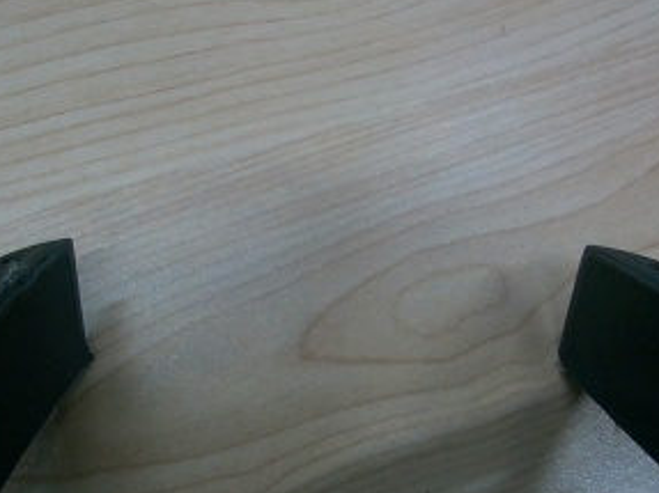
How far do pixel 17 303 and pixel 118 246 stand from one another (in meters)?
0.04

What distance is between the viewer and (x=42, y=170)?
107 millimetres

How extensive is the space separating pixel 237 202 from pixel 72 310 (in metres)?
0.04

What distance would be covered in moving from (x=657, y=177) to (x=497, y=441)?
7.4 cm

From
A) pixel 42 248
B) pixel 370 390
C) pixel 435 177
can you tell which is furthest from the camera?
pixel 435 177

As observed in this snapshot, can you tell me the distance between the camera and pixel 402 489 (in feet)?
0.29

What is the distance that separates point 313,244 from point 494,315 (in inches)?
1.55

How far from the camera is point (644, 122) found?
13.0cm

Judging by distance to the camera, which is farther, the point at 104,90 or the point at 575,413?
the point at 104,90

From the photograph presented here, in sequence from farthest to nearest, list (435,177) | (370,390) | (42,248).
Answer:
(435,177) → (370,390) → (42,248)

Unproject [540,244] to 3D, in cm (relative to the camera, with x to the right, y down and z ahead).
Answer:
(4.5, -0.1, 11.3)

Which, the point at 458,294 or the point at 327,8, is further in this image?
the point at 327,8

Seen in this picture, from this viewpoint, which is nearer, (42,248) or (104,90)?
(42,248)

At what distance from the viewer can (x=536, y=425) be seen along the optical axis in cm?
9.6

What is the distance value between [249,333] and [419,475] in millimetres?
40

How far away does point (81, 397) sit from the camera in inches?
3.50

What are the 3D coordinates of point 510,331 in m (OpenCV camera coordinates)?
(0.036, 0.017, 0.103)

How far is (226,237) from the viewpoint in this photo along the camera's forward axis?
105 millimetres

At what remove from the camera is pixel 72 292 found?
77 millimetres

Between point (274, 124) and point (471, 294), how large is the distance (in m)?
0.06

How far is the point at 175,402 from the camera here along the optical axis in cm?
9.1

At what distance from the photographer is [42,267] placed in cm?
7.0

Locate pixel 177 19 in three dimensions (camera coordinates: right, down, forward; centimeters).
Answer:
(-4.1, -6.1, 13.0)
